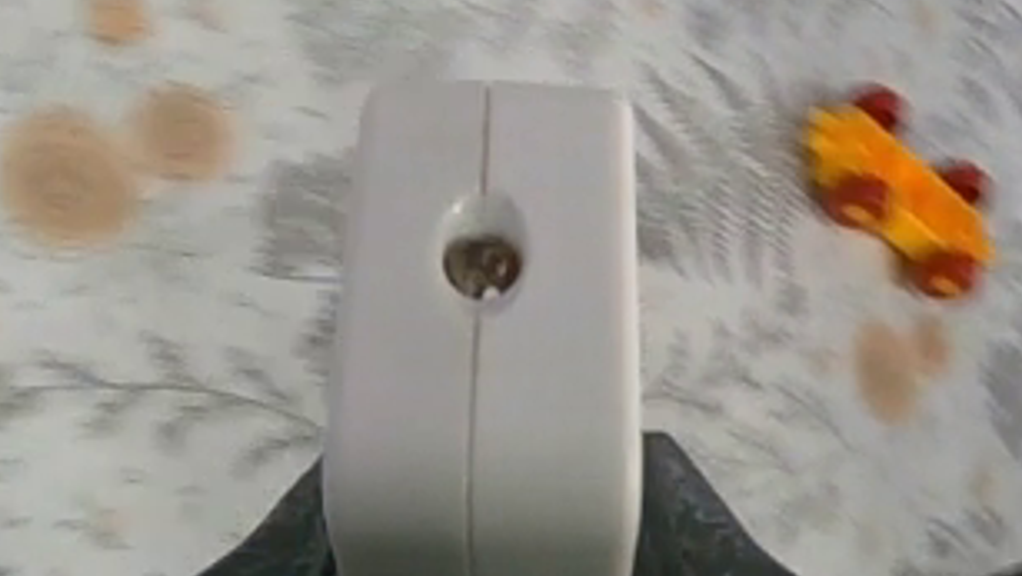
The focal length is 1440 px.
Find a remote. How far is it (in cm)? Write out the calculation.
Position in the image: (477, 434)
Endpoints: (324, 512), (637, 512)
Size in the image = 637 − 324 = 313 px
Actual size ≈ 2.0 cm
Depth = focal length × actual size ÷ size in the image = 1440 × 2.0 ÷ 313 = 9.2 cm
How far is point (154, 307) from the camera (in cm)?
39.7
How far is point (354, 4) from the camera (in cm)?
47.3
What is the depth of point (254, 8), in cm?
44.5
